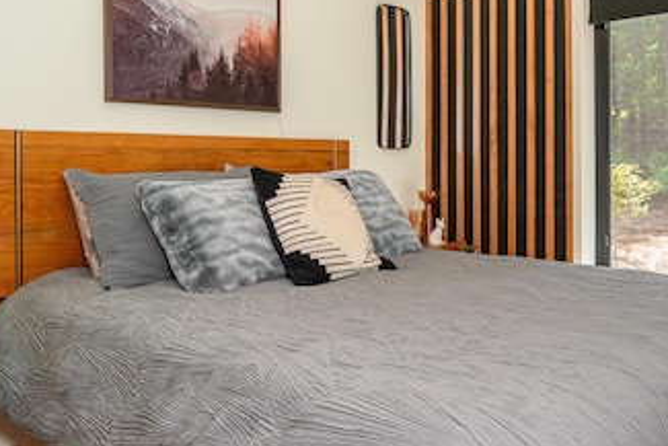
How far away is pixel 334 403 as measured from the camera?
3.77 feet

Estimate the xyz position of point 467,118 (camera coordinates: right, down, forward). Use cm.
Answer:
(77, -60, 368)

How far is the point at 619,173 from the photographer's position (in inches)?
126

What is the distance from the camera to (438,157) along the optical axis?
385 cm

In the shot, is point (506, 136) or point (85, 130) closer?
point (85, 130)

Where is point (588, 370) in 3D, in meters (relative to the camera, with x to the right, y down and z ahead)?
(0.47, 0.27, 1.16)

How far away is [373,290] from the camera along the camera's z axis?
2.00 meters

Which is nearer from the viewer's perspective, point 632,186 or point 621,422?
point 621,422

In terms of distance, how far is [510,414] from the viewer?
101 centimetres

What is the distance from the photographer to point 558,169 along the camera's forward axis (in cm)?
326

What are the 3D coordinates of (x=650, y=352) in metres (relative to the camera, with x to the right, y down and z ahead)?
(0.64, 0.26, 1.27)

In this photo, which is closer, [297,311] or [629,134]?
[297,311]

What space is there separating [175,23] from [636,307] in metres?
2.11

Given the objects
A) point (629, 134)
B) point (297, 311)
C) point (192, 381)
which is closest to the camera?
point (192, 381)

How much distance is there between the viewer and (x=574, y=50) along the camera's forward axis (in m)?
3.16

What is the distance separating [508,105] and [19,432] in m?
2.59

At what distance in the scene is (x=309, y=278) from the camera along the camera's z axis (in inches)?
84.1

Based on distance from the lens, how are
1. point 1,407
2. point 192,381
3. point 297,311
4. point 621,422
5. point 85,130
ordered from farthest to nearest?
point 85,130
point 1,407
point 297,311
point 192,381
point 621,422

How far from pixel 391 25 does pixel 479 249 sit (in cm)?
135

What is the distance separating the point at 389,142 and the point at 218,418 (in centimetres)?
252

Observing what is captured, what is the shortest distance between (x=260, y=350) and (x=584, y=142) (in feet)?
7.77

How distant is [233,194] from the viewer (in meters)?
2.29

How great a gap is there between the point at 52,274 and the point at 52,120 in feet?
1.85
